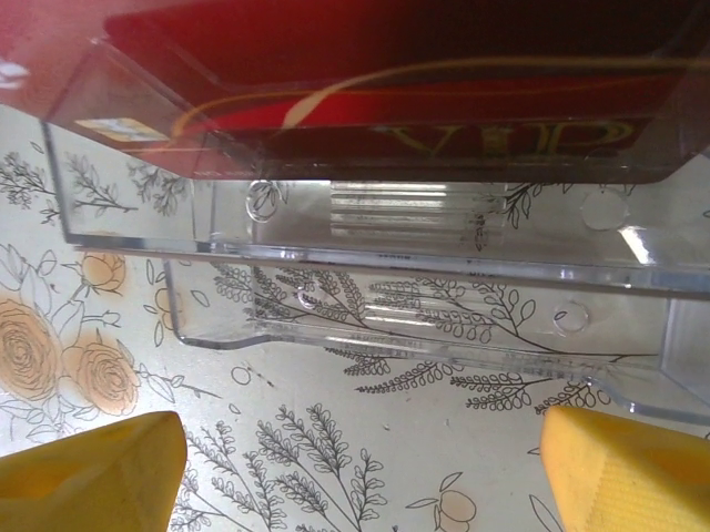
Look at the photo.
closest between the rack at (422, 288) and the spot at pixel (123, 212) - The rack at (422, 288).
